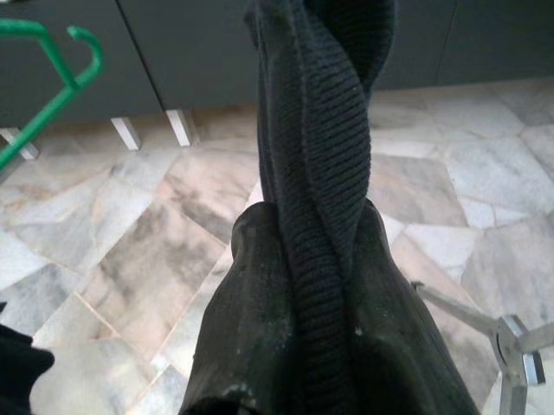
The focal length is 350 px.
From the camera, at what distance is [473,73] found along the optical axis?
2.826 feet

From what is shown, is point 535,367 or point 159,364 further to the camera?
point 159,364

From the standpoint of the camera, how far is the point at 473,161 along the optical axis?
100.9 cm

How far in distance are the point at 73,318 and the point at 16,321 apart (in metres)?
0.164

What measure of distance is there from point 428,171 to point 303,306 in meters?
1.049

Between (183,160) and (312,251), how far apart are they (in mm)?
1135

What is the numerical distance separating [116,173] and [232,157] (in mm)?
388

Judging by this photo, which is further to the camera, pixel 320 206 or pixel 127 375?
pixel 127 375

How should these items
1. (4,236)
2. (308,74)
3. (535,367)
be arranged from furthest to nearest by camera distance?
(4,236) → (535,367) → (308,74)

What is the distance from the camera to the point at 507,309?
0.748 metres

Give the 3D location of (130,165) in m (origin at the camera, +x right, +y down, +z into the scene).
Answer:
(-0.492, -0.151, 1.149)

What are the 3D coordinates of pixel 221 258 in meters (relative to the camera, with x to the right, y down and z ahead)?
(-0.146, 0.126, 0.897)

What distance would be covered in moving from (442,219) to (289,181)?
94.4 centimetres

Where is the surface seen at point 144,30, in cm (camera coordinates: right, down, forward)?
(-30.7, -41.5, 78.5)

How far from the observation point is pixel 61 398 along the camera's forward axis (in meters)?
0.743

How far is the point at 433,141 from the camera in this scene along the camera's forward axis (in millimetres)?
1076

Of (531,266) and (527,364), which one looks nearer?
(527,364)

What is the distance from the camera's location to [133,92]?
90.4 cm

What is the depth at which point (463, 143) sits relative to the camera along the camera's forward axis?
105.6 centimetres

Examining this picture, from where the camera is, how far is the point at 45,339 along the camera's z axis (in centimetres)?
82.4

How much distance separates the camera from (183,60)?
84.1cm

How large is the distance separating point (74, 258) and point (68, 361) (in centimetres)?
28.1

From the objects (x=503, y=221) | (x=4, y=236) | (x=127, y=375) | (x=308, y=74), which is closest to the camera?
(x=308, y=74)
